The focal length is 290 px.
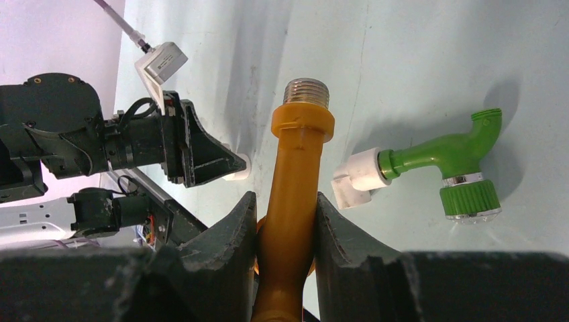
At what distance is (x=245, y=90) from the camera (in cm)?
41.9

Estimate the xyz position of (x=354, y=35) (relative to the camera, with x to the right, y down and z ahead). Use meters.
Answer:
(0.072, -0.134, 0.306)

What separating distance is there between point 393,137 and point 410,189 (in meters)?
0.05

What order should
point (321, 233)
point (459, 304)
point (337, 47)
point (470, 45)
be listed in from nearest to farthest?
point (459, 304), point (321, 233), point (470, 45), point (337, 47)

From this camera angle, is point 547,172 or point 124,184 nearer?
point 547,172

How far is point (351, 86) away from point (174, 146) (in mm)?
205

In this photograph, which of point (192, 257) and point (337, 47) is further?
point (337, 47)

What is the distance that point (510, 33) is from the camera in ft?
0.73

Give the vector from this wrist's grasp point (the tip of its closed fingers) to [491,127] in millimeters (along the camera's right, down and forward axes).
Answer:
(154, -43, 64)

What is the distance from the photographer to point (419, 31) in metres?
0.27

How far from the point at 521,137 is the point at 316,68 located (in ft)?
0.69

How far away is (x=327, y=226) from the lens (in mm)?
96

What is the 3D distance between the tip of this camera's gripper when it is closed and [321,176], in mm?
193

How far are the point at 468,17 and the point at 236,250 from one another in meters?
0.27

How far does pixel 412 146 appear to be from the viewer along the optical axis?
27.0 cm

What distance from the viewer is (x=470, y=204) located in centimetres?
21.2

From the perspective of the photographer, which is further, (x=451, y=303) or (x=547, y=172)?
(x=547, y=172)

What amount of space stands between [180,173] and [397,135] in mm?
241

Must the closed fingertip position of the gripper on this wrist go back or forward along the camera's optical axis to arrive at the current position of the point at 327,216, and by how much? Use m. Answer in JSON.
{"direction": "back", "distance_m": 0.046}

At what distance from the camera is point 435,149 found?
9.18 inches

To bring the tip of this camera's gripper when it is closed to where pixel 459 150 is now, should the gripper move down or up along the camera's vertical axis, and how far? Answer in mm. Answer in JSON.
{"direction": "up", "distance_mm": 26}

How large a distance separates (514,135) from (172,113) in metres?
0.32

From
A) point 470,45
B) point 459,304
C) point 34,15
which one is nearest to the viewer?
point 459,304

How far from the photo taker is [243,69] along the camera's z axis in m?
0.42

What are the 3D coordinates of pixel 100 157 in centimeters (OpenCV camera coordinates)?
(-19.2, -0.4, 29.6)

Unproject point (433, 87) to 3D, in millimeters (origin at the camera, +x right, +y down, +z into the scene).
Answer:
(131, -66, 258)

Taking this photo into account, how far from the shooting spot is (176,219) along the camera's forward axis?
0.55m
